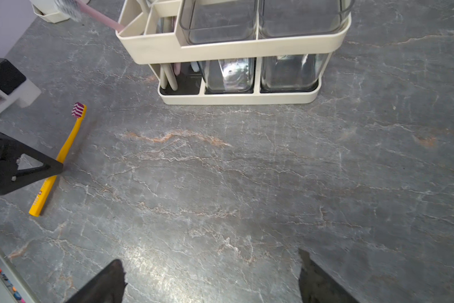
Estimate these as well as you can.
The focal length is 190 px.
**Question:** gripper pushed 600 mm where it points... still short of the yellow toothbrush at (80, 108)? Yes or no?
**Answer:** No.

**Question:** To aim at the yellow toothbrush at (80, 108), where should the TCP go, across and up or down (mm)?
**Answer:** 229 mm left, 22 mm up.

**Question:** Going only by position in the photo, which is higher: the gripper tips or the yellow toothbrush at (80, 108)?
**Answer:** The yellow toothbrush at (80, 108).

